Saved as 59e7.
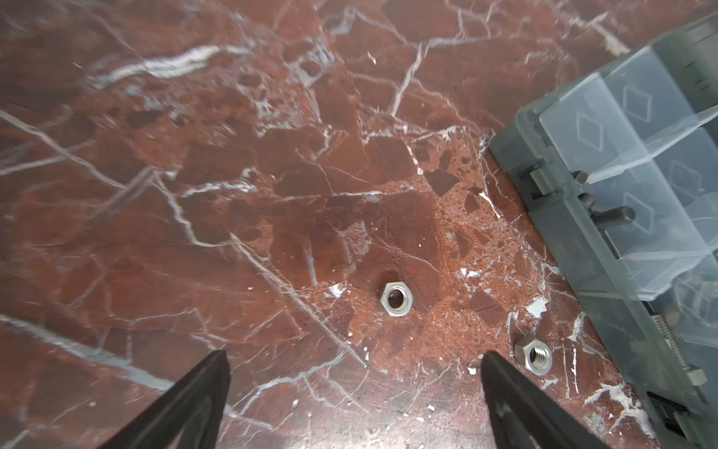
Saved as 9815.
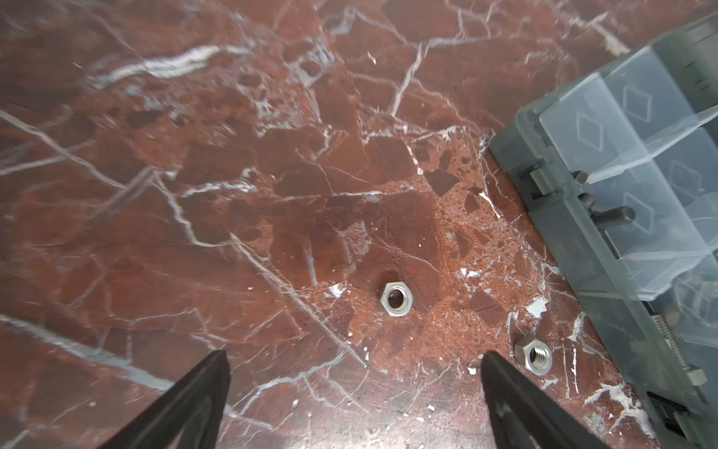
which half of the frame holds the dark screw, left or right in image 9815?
Right
